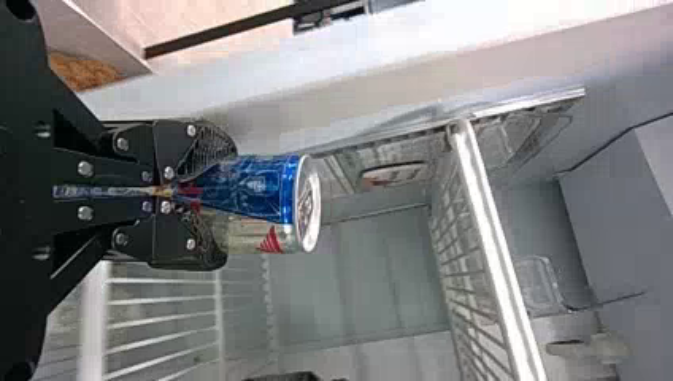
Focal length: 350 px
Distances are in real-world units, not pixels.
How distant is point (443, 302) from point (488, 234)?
35.5 centimeters

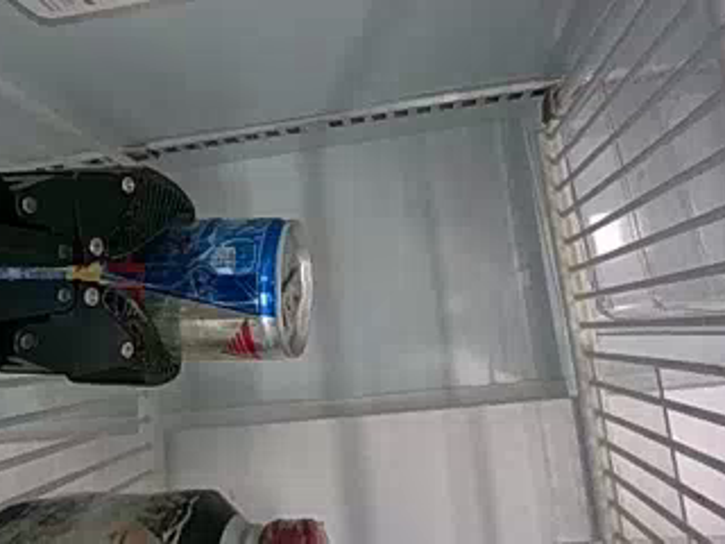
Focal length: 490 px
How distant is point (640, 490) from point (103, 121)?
35.0 centimeters

